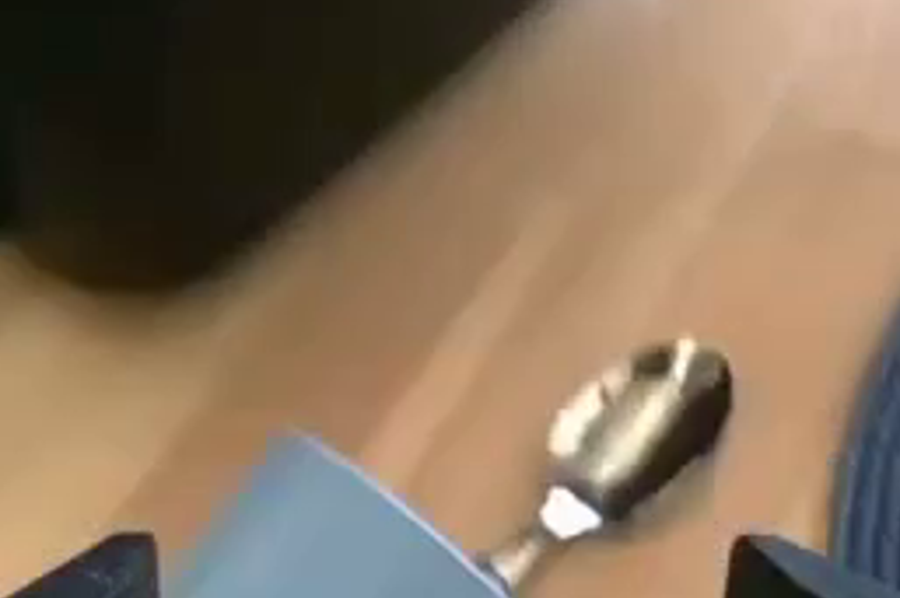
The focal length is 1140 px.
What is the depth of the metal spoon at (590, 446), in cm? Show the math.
True size ≈ 2.8 cm
Opposite edges: (561, 410), (639, 505)
Apparent size = √((639 - 561)² + (505 - 410)²) = 123 px
Depth = focal length × true size / apparent size = 1140 × 2.8 / 123 = 26.0 cm
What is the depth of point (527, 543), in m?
0.255
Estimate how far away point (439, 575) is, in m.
0.178
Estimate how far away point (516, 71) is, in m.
0.343
